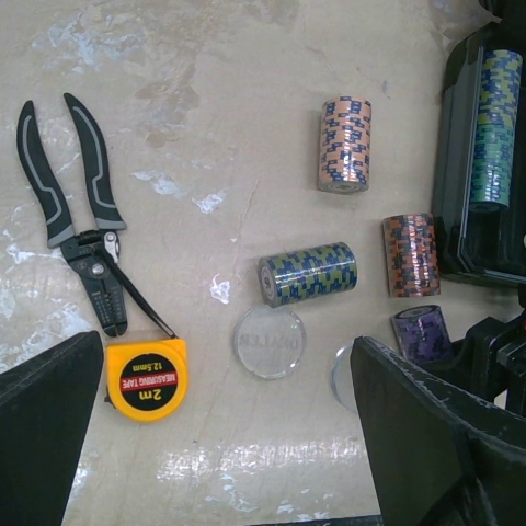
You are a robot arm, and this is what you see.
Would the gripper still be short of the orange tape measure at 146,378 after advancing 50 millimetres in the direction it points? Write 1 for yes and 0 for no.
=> 1
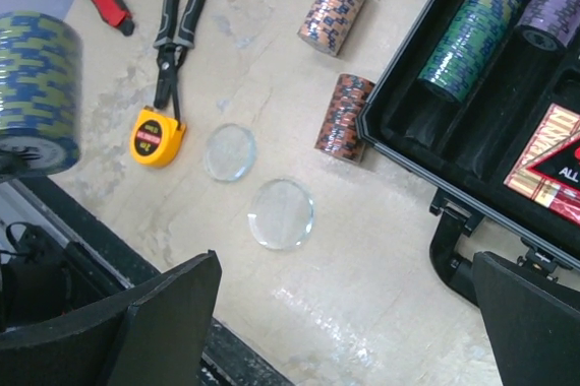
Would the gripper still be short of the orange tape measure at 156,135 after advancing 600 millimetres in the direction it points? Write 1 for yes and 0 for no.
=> 0
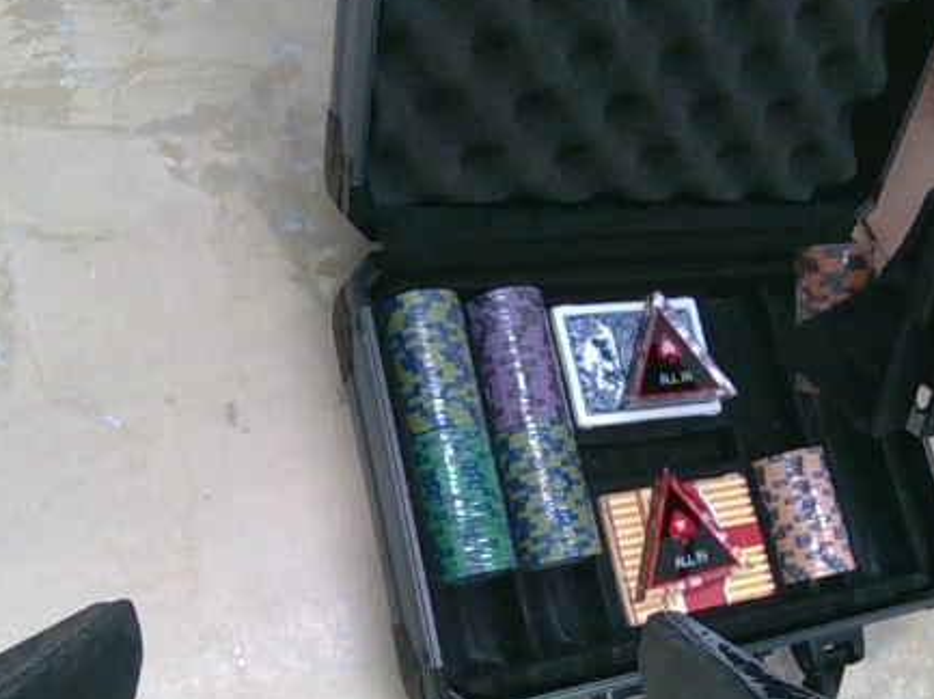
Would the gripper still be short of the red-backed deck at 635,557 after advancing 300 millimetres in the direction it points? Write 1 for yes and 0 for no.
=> 0
